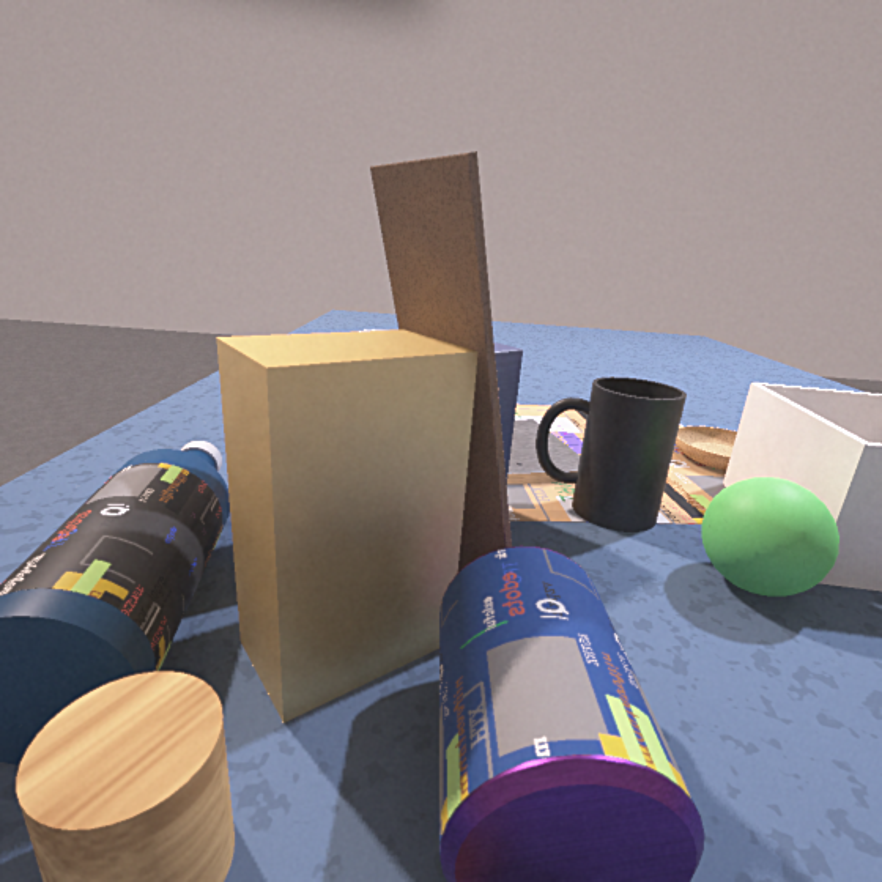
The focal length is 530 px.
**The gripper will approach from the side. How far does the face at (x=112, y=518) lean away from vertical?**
roughly 84°

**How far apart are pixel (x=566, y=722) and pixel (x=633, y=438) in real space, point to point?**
roughly 26.5 centimeters

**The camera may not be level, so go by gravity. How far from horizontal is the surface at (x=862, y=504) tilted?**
roughly 90°

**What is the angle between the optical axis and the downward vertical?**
roughly 70°

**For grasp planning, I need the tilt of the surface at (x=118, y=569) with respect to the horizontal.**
roughly 32°

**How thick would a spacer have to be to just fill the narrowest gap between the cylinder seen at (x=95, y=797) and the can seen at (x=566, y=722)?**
roughly 6.6 centimeters

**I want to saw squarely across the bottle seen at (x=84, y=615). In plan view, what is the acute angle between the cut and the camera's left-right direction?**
roughly 10°

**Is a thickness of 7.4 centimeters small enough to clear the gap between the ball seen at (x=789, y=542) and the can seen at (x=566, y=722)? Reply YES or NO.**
YES

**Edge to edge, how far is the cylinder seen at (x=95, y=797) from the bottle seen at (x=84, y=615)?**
roughly 1.6 centimeters

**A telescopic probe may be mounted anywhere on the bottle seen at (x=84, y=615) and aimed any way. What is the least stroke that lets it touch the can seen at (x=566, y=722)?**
roughly 11.0 centimeters

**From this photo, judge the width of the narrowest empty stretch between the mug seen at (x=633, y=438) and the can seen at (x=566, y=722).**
roughly 16.2 centimeters

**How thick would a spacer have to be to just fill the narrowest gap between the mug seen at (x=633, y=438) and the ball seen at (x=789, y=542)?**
roughly 4.2 centimeters

